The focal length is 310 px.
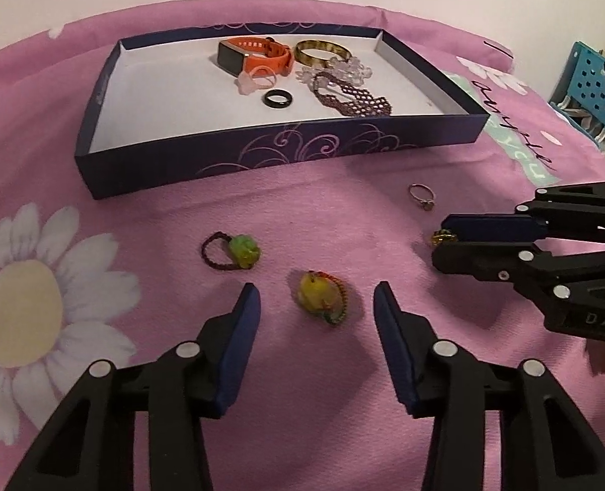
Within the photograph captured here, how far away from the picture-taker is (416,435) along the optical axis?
0.342 ft

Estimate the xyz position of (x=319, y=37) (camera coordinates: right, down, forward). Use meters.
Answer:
(0.017, -0.225, 0.280)

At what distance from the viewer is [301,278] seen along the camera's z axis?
14.0 cm

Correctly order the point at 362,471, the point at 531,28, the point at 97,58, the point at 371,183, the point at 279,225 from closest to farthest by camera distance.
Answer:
the point at 362,471 < the point at 279,225 < the point at 371,183 < the point at 97,58 < the point at 531,28

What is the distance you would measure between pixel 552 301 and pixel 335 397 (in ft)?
0.30

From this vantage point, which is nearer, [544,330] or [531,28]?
[544,330]

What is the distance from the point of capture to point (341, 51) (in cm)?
28.2

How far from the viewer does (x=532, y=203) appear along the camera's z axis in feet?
0.46

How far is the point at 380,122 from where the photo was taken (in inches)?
6.87

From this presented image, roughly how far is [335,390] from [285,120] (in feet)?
0.56

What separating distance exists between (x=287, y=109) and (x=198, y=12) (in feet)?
0.68

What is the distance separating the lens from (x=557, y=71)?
0.52 metres

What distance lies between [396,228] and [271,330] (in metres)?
0.09

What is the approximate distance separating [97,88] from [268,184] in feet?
0.47

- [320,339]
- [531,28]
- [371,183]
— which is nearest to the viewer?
[320,339]

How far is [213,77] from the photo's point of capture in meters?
0.22

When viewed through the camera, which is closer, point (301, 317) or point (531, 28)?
point (301, 317)

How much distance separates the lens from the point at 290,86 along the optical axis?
230 mm

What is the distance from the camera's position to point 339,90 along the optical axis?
240 mm

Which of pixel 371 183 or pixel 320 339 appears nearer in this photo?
pixel 320 339

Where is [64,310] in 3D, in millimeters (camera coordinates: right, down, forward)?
(-109, 33, 109)

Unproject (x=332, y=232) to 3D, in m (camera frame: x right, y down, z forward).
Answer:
(0.015, -0.006, 0.157)

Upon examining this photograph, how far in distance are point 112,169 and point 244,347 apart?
112 mm
